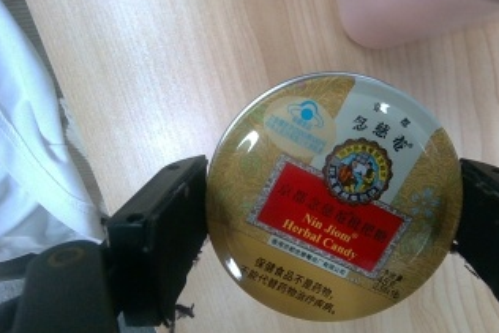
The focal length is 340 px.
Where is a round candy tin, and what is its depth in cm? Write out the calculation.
Location: (335, 185)
Edge pixels: (207, 196), (461, 196)
Apparent size = 461 − 207 = 254 px
Real size ≈ 6.5 cm
Distance = focal length × real size / apparent size = 340 × 6.5 / 254 = 8.7 cm
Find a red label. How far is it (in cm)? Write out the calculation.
Location: (349, 231)
Edge pixels: (272, 190), (386, 247)
Apparent size = √((386 − 272)² + (247 − 190)²) = 127 px
Real size ≈ 3.3 cm
Distance = focal length × real size / apparent size = 340 × 3.3 / 127 = 8.8 cm
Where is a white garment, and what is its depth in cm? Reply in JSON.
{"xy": [29, 210], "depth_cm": 26.3}
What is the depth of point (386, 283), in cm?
9.0
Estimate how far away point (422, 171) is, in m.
0.084
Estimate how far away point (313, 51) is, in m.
0.203
